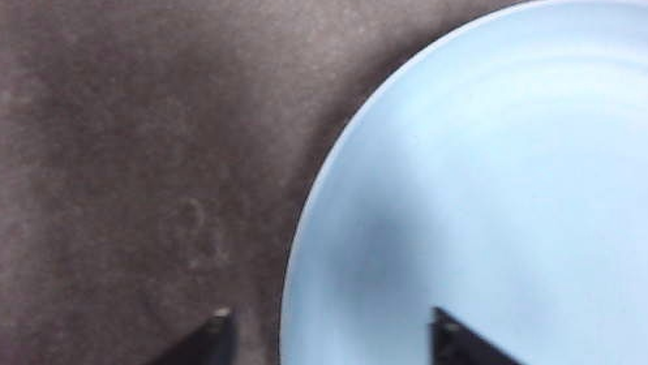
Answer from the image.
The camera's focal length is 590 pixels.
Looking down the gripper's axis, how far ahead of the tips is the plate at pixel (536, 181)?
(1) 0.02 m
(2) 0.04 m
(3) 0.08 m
3
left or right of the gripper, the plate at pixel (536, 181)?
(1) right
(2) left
1
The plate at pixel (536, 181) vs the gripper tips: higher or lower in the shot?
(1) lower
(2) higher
2
